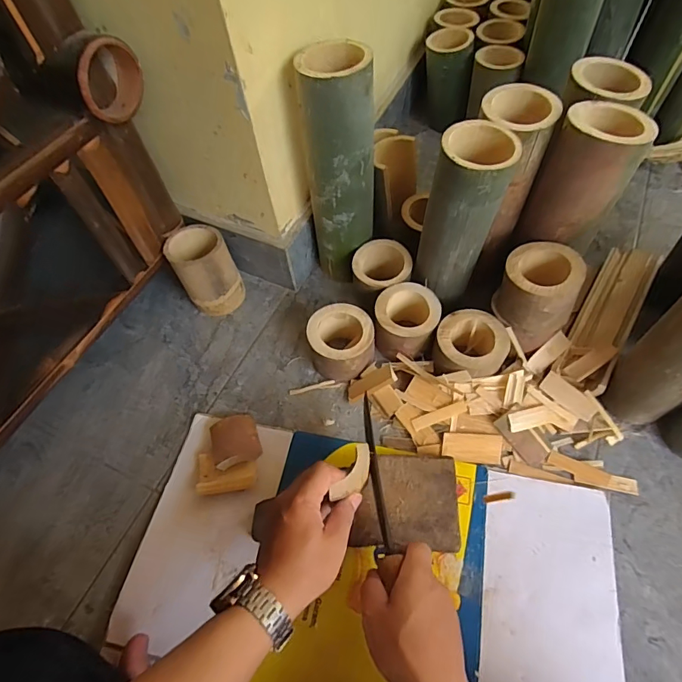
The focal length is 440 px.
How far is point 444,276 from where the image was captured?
0.619 m

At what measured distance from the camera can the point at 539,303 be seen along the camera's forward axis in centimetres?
53.6

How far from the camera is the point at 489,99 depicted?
1.734 ft

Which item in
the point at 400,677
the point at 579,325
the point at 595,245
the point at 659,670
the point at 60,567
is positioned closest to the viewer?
the point at 400,677

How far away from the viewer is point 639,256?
71.5 cm

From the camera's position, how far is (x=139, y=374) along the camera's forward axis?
2.228 feet

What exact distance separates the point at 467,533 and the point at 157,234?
1.896 feet

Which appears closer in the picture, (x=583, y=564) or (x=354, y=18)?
(x=583, y=564)

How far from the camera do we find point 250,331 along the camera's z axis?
2.327 feet

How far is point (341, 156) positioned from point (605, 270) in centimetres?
46.0

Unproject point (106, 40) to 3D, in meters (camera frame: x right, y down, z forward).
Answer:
(-0.240, -0.308, 0.454)

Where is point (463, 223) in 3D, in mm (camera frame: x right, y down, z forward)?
(145, -140, 527)

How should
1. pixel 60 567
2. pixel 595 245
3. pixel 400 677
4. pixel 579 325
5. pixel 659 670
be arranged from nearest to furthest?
1. pixel 400 677
2. pixel 659 670
3. pixel 60 567
4. pixel 579 325
5. pixel 595 245

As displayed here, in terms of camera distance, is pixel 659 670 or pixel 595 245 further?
pixel 595 245

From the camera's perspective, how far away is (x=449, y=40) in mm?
842

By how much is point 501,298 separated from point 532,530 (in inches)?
11.40

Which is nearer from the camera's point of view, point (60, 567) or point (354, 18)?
point (60, 567)

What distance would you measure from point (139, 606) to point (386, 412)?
14.46 inches

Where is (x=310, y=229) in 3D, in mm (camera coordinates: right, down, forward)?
(-48, -178, 707)

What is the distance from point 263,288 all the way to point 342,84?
0.354 meters

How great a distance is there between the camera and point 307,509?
1.321 ft

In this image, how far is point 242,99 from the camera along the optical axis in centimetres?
49.2

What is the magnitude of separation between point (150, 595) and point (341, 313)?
1.363 ft
